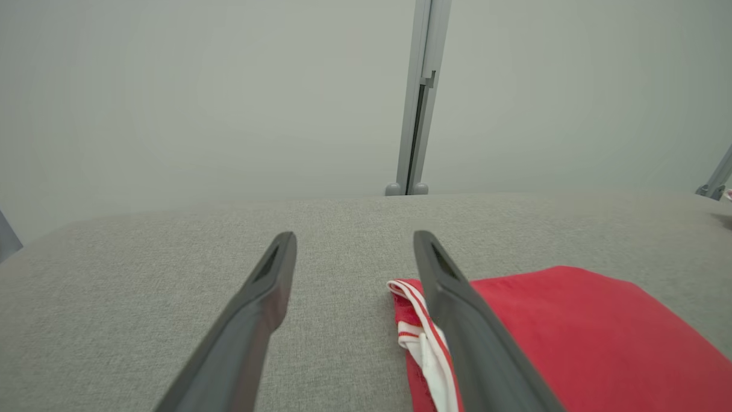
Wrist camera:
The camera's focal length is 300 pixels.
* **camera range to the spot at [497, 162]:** 30in
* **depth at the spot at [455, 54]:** 25in
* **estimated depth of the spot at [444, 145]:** 29in
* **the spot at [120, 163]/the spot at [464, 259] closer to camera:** the spot at [464, 259]
